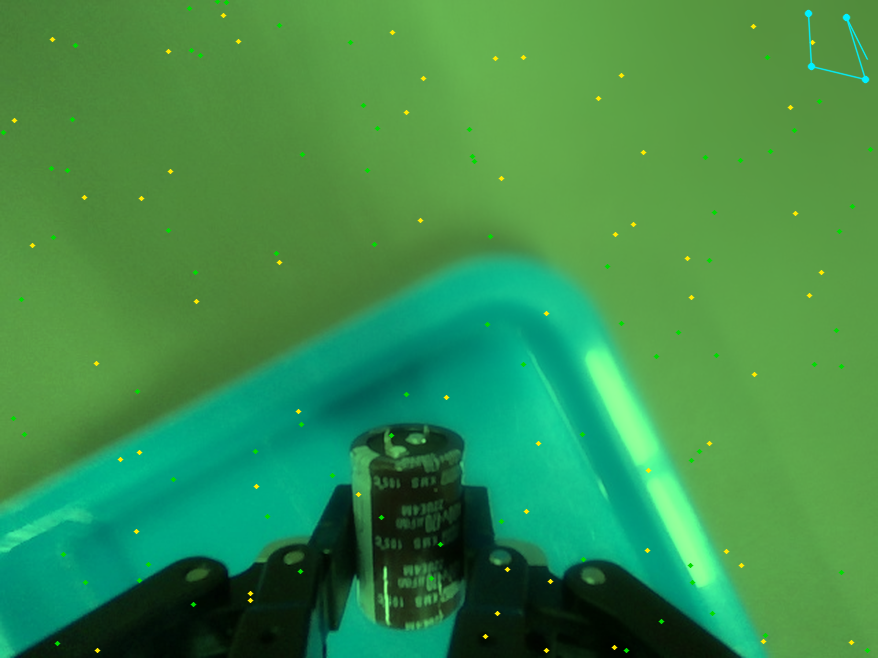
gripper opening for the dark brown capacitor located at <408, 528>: 2.7 cm
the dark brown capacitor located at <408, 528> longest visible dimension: 5.1 cm
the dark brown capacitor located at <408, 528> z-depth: 12.8 cm
